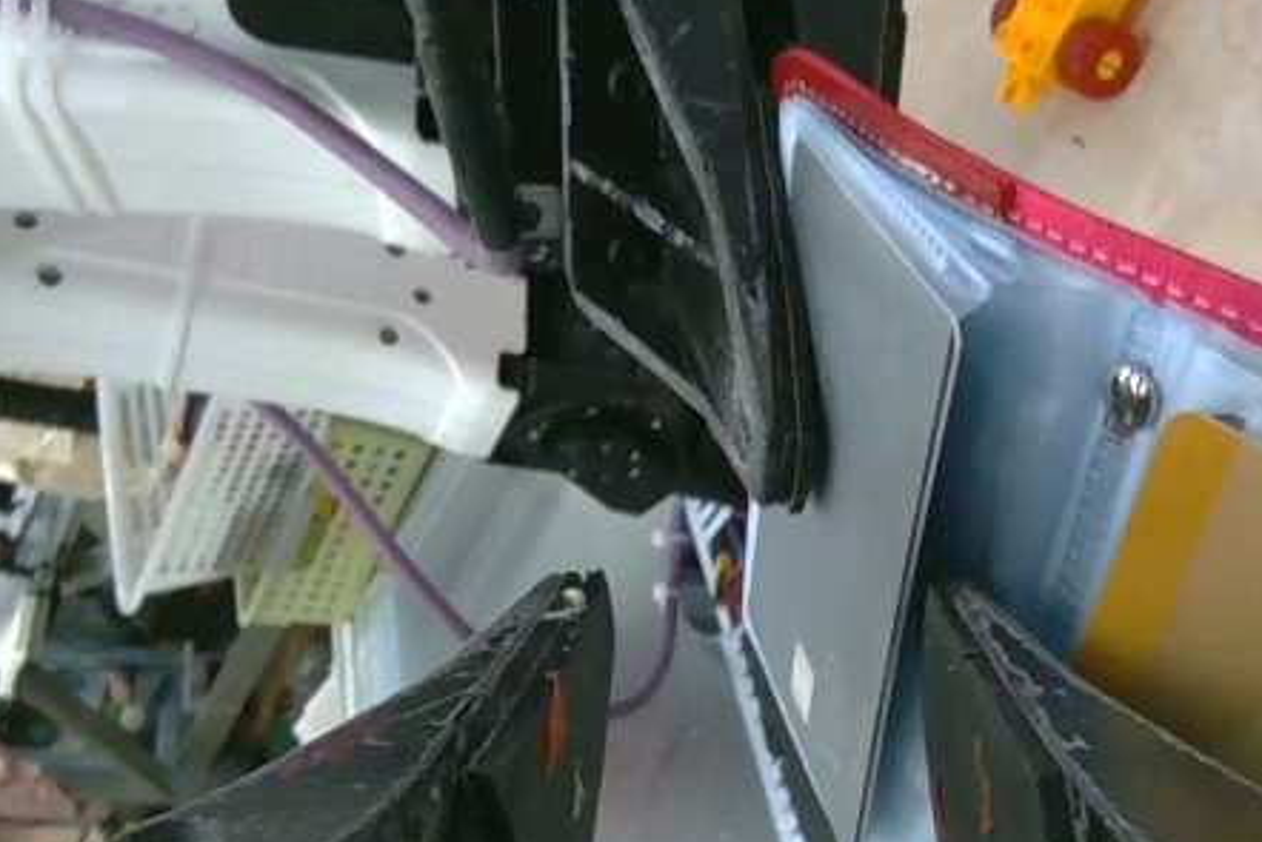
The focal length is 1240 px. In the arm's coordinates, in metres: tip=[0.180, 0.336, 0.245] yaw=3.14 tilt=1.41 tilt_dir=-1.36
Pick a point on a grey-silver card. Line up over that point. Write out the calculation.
Grey-silver card: pixel (826, 552)
Spot straight below the gripper: (856, 624)
Gap right in the image ~ -0.006 m
Gap up in the image ~ 0.011 m
Image right, in the arm's axes = (cos(yaw), sin(yaw)) = (cos(3.14), sin(3.14)) = (-1.000, 0.002)
Image up, in the arm's axes = (-sin(yaw), cos(yaw)) = (-0.002, -1.000)
Move = gap right * image right + gap up * image up = -0.006 * (-1.000, 0.002) + 0.011 * (-0.002, -1.000) = (0.006, -0.011) m
New position = tip + move = (0.180, 0.336) + (0.006, -0.011) = (0.186, 0.325) m
Distance to move = sqrt(0.006**2 + (-0.011)**2) = 0.013 m
Lined up before the move (within 0.02 m)? 0.013 < 0.02, so yes
